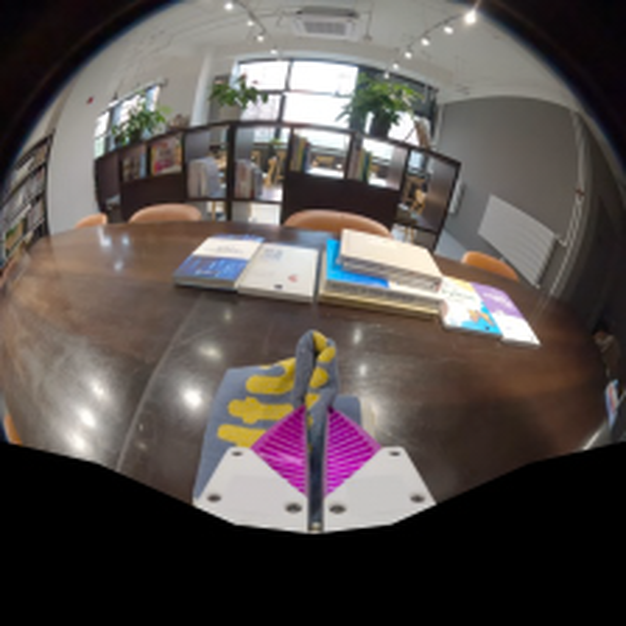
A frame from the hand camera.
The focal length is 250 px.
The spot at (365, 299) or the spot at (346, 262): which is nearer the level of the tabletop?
The spot at (365, 299)
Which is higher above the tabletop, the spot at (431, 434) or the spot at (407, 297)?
The spot at (407, 297)
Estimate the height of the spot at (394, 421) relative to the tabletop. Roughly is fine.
Around 0 cm
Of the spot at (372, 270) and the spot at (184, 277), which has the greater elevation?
The spot at (372, 270)
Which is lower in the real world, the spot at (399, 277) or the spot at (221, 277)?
The spot at (221, 277)
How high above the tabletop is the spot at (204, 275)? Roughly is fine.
Around 3 cm
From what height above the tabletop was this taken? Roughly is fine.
Around 29 cm
